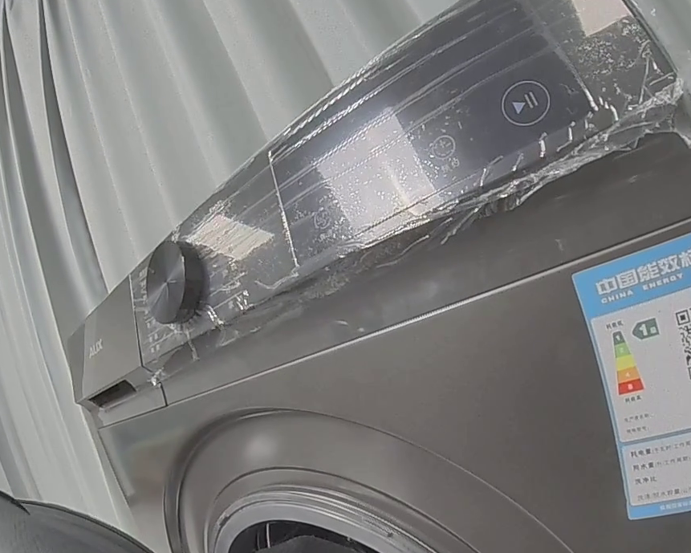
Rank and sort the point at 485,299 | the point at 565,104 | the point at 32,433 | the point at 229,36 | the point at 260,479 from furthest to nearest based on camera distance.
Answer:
the point at 32,433 → the point at 229,36 → the point at 260,479 → the point at 485,299 → the point at 565,104

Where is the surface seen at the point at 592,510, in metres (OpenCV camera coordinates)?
(0.116, 0.099, 0.157)

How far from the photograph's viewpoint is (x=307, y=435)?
0.251 metres

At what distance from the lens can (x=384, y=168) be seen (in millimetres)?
192

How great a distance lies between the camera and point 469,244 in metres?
0.177

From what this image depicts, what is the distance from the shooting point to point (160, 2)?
975mm

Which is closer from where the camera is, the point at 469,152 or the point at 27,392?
the point at 469,152

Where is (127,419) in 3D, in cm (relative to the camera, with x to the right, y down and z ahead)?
(-22.1, 14.2, 37.0)

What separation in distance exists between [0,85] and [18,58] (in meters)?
0.230

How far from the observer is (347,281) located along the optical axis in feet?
0.685

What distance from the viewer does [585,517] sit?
0.523 ft

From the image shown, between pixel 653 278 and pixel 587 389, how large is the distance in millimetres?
51

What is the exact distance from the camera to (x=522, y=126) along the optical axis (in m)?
0.156

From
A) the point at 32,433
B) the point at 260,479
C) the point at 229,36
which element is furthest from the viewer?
the point at 32,433

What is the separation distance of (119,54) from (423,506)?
4.525 ft

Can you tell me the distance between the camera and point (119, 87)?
1.113 m

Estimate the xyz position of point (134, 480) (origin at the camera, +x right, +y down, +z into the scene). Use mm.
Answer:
(-236, 227, 393)

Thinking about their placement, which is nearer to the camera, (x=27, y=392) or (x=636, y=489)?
(x=636, y=489)

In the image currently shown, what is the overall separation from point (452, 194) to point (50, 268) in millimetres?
1497

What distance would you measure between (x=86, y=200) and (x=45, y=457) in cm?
117.6

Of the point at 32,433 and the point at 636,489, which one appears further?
the point at 32,433

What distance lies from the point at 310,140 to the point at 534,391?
16.4 centimetres

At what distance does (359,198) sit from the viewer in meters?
0.199
